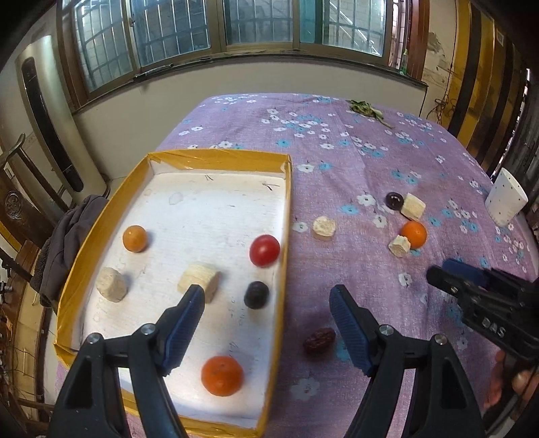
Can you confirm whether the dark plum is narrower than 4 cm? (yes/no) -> Yes.
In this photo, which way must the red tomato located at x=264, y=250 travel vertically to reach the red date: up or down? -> Down.
